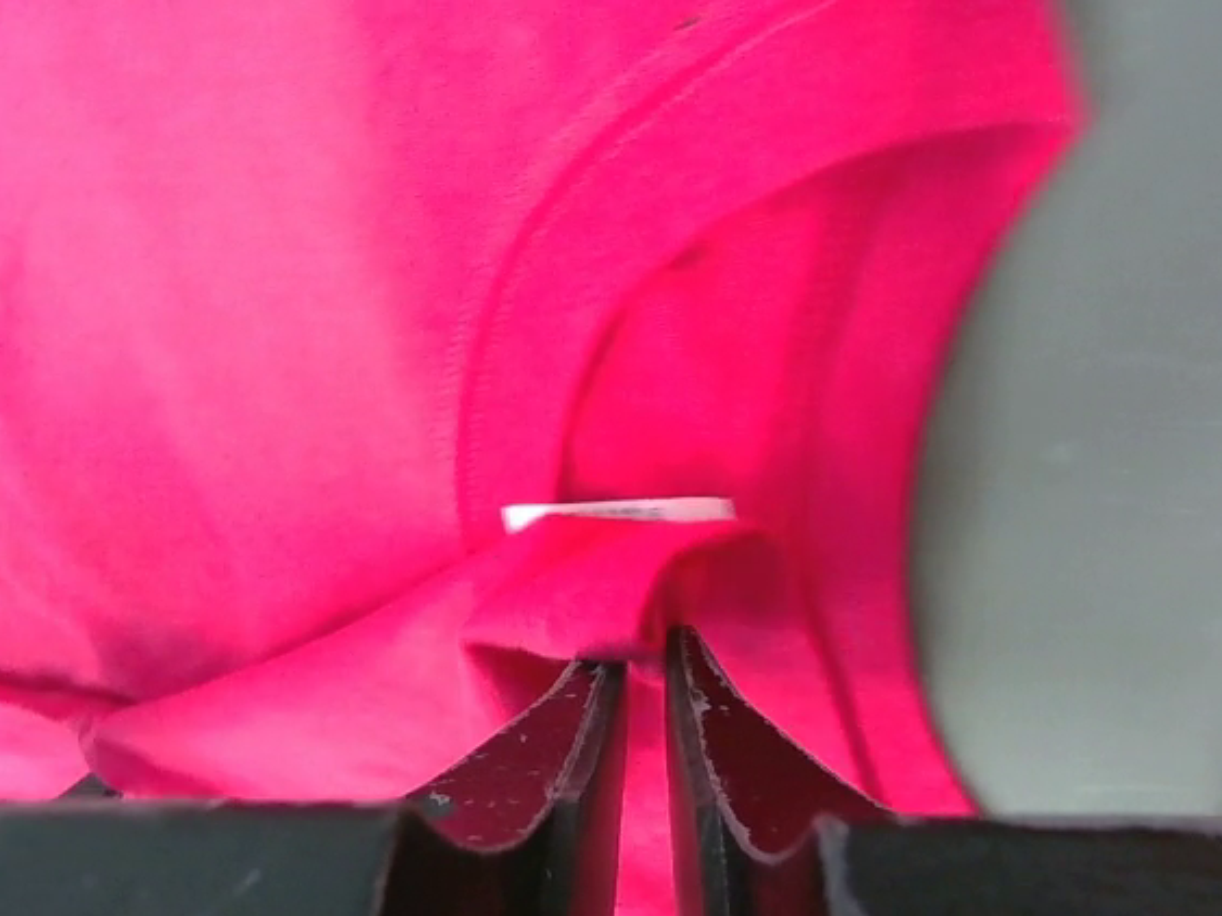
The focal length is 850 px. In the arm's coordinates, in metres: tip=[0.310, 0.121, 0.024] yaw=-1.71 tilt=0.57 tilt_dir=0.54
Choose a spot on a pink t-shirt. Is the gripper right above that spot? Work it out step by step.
Pink t-shirt: at (255, 326)
Spot straight below the gripper: (645, 643)
Gap right in the image ≈ -0.085 m
Gap up in the image ≈ 0.047 m
Image right, in the arm's axes = (cos(yaw), sin(yaw)) = (cos(-1.71), sin(-1.71)) = (-0.139, -0.990)
Image up, in the arm's axes = (-sin(yaw), cos(yaw)) = (0.990, -0.139)
Move = gap right * image right + gap up * image up = -0.085 * (-0.139, -0.990) + 0.047 * (0.990, -0.139) = (0.058, 0.078) m
New position = tip + move = (0.310, 0.121) + (0.058, 0.078) = (0.368, 0.199) m
Length of the move = sqrt(0.058^2 + 0.078^2) = 0.097 m
Lined up (within 0.02 m)? 0.097 >= 0.02, so no
